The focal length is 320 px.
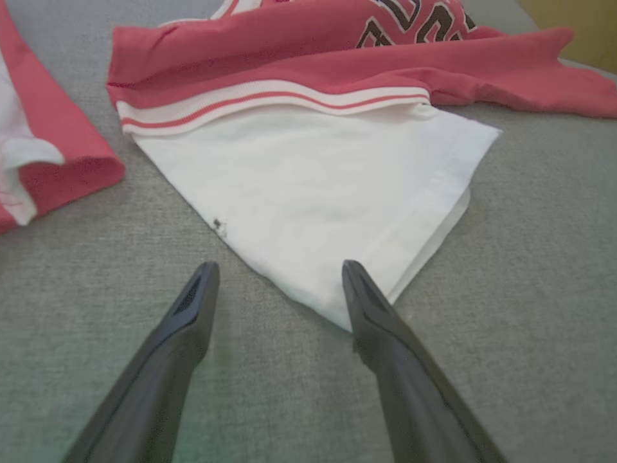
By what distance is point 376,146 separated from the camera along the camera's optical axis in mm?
152

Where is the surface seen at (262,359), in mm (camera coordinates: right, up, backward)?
(-14, -39, -94)

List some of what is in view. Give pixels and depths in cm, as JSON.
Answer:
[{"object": "white sleeve", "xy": [319, 192], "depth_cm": 13.4}]

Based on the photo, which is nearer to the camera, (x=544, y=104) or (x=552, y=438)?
(x=552, y=438)

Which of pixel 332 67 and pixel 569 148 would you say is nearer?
pixel 332 67

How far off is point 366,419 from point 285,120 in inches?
4.90

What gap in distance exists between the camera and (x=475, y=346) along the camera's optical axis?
0.11 m

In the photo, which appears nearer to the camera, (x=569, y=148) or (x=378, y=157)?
(x=378, y=157)

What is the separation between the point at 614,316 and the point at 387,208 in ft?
0.36

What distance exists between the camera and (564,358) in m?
0.12

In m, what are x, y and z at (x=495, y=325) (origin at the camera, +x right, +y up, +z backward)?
(0.069, -0.035, -0.119)

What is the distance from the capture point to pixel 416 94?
0.531 feet

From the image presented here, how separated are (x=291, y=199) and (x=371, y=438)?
8.8 centimetres

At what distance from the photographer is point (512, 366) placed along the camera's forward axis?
115 mm

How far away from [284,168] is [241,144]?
0.02m

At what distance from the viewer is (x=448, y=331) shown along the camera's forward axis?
11.3 cm

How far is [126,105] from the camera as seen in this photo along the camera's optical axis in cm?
13.1

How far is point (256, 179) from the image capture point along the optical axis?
0.13 m
